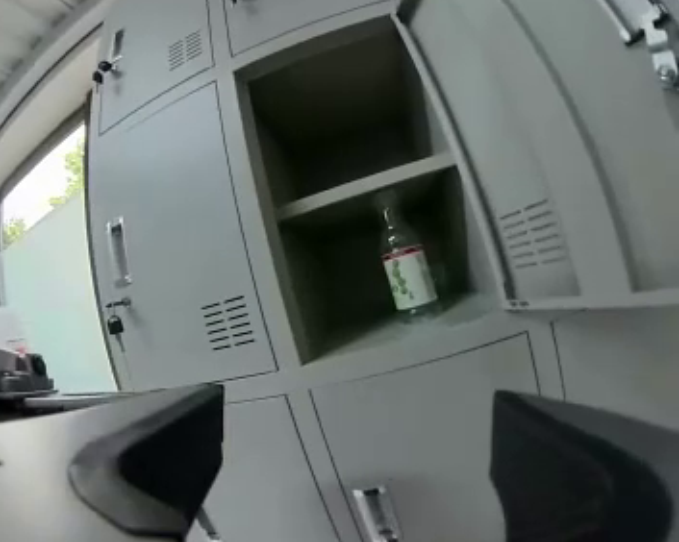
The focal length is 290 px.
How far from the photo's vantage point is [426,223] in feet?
2.28

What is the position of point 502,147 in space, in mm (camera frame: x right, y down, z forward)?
(165, -123, 252)

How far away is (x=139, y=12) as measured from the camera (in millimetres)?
405

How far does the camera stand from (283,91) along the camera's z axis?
1.434 ft

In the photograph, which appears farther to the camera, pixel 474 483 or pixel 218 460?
pixel 474 483

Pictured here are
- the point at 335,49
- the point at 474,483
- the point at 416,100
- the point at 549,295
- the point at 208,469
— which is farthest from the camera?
the point at 416,100

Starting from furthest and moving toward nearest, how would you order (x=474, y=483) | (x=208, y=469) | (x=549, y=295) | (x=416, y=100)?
(x=416, y=100) → (x=474, y=483) → (x=549, y=295) → (x=208, y=469)

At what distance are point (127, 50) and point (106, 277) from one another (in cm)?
44.0

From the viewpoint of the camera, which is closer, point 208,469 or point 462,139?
point 208,469

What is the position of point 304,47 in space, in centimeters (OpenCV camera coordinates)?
(-5.2, -31.9, 34.6)

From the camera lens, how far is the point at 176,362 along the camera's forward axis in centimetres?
37.3

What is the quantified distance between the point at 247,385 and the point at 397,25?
51.8 centimetres

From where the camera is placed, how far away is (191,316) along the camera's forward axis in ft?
1.20

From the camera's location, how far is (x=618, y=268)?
16.4 cm

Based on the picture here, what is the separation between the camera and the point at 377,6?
12.49 inches

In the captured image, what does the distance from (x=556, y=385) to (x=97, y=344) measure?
76.31 inches

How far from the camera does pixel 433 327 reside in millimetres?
338

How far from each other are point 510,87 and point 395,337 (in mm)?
301

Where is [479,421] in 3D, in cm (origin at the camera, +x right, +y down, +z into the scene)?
(15.9, 17.6, 29.6)

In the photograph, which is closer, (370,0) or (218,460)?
(218,460)

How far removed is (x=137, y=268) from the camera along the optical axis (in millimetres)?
386

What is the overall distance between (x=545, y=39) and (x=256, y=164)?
0.35 metres

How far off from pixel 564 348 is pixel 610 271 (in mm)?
147
